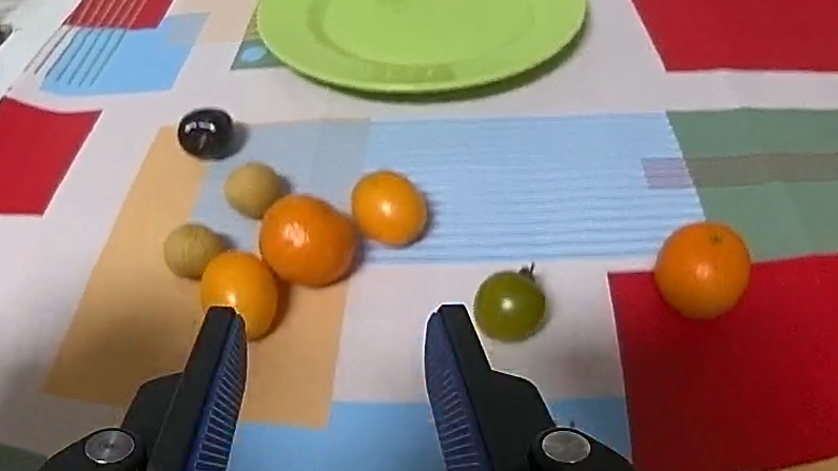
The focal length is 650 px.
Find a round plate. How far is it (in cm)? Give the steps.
Location: (504, 2)
Edges: (257, 12), (585, 12)
Span in pixels = 585 - 257 = 328 px
Physical span ≈ 21.7 cm
Depth = focal length * physical span / span in pixels = 650 * 21.7 / 328 = 43.0 cm
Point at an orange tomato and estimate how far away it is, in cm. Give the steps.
Location: (311, 240)
Edges: (259, 229), (354, 253)
Span in pixels = sqrt((354 - 259)^2 + (253 - 229)^2) = 98 px
Physical span ≈ 4.1 cm
Depth = focal length * physical span / span in pixels = 650 * 4.1 / 98 = 27.2 cm
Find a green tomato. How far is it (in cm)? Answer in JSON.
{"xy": [510, 307], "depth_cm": 23.3}
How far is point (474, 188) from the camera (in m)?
0.309
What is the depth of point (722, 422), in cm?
19.6
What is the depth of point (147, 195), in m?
0.338
